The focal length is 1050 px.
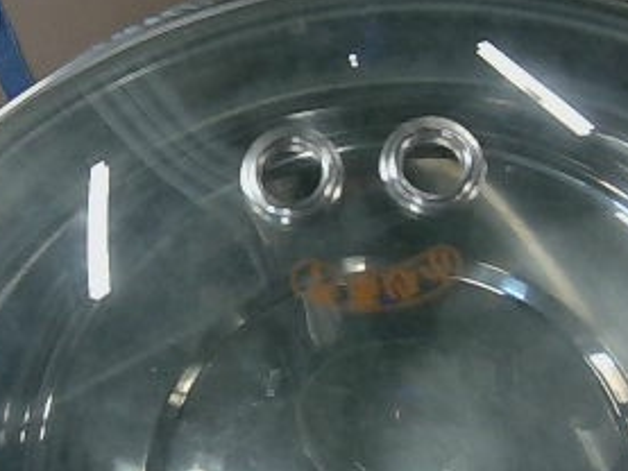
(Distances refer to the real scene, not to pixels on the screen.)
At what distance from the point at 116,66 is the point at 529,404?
14.0 cm

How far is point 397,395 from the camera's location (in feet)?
0.866

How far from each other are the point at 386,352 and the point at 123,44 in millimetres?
115

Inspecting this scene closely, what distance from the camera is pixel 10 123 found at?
0.181 meters

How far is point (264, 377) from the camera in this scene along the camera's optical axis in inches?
10.28

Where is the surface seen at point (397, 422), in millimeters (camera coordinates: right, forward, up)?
(21, 265, -48)

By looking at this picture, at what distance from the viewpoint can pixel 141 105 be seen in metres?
0.187

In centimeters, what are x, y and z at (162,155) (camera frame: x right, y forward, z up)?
(-2.9, 19.8, 1.5)

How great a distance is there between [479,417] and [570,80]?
0.354 feet

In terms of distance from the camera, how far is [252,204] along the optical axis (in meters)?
0.214

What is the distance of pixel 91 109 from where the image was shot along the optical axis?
0.185 meters

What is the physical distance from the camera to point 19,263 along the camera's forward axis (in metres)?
0.203

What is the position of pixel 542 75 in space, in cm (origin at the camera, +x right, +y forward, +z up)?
(4.0, 18.6, 2.8)

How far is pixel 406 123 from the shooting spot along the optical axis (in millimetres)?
203

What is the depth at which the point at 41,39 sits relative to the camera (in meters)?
0.315
